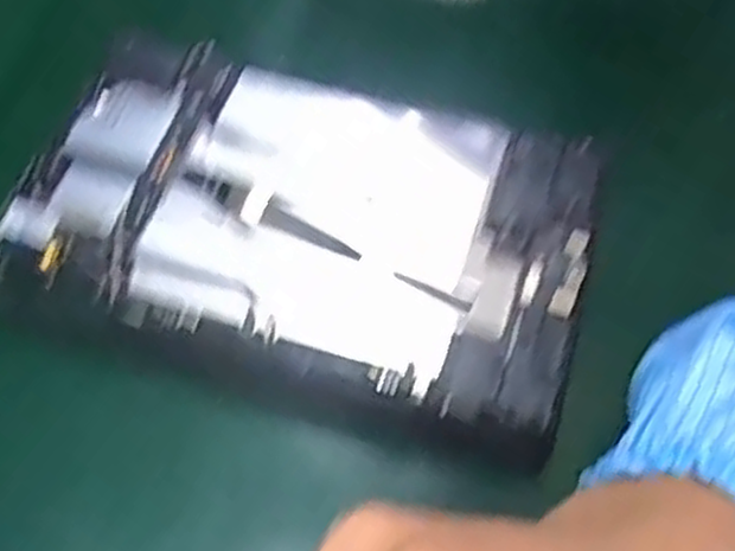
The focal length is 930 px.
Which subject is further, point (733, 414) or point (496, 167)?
point (496, 167)

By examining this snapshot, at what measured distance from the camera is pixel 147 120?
425 millimetres

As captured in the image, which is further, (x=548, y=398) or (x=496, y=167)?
(x=496, y=167)

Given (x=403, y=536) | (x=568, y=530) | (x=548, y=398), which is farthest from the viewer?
(x=548, y=398)

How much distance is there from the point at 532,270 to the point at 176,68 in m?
0.194

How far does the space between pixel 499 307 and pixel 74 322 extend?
0.172m

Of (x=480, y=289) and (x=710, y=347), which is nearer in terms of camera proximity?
(x=710, y=347)

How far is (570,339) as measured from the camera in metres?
0.372

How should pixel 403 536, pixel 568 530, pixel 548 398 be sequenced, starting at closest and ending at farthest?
pixel 403 536
pixel 568 530
pixel 548 398

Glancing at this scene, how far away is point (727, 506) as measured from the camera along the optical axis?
10.18 inches

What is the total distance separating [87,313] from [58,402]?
0.124 feet

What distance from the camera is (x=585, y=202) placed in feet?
1.327

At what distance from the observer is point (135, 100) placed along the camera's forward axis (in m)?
0.431

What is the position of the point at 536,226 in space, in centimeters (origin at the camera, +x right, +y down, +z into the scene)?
(7.1, -2.0, 39.7)

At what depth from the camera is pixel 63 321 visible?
37.6 cm

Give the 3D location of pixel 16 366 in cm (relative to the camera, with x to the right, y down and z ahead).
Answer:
(-14.2, 3.7, 36.9)

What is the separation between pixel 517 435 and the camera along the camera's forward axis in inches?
14.01

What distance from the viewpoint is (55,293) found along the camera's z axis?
37.8 cm

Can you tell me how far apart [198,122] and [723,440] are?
26.8 centimetres

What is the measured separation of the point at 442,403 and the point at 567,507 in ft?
0.318

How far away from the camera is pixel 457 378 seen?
35.9cm

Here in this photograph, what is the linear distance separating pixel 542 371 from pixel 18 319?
0.211m

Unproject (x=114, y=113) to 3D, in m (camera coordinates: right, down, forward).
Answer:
(-0.116, -0.074, 0.426)
